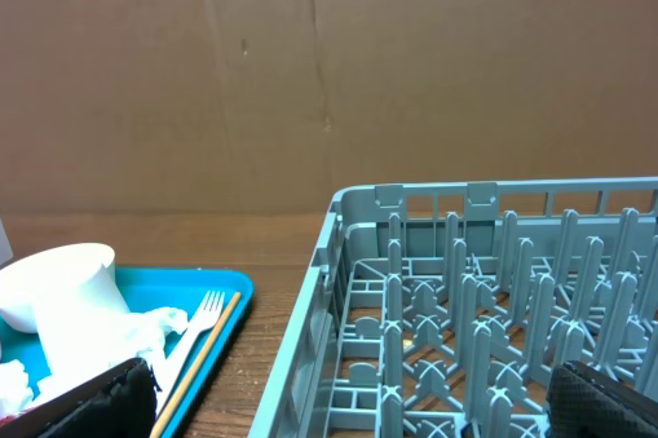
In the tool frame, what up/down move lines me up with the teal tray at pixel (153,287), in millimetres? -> down by 187
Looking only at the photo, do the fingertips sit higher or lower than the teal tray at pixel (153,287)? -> lower
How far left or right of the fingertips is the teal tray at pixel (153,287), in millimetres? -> left by 228
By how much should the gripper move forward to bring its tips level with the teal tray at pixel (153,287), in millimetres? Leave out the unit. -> 331
